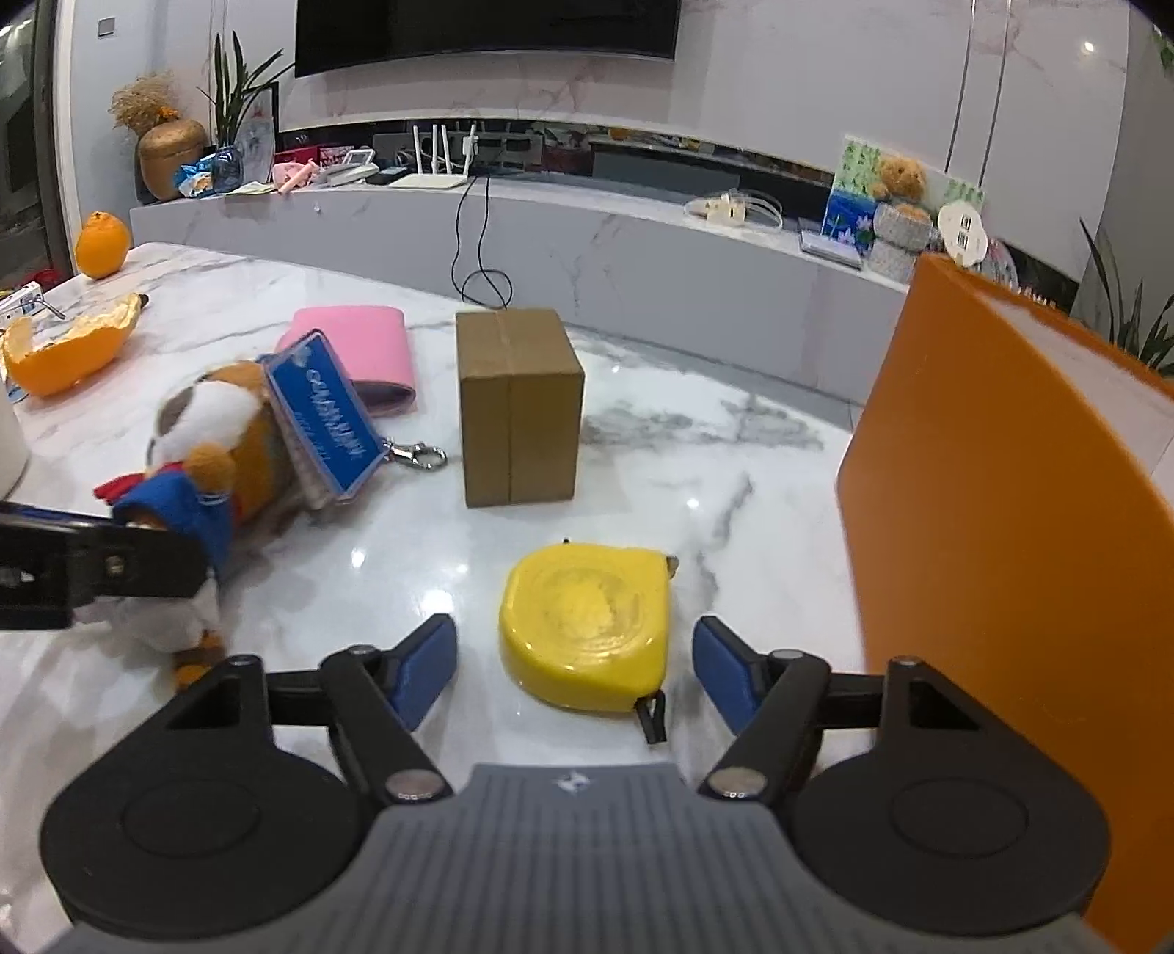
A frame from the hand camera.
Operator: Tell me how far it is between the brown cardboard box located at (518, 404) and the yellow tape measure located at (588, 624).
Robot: 8 centimetres
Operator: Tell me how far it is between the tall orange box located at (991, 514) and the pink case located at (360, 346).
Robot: 28 centimetres
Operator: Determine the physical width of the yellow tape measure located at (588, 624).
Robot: 5 centimetres
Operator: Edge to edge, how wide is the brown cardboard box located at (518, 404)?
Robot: 4 centimetres
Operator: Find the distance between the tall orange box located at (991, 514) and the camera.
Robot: 11 centimetres
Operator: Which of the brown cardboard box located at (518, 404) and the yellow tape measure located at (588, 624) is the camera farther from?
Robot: the brown cardboard box
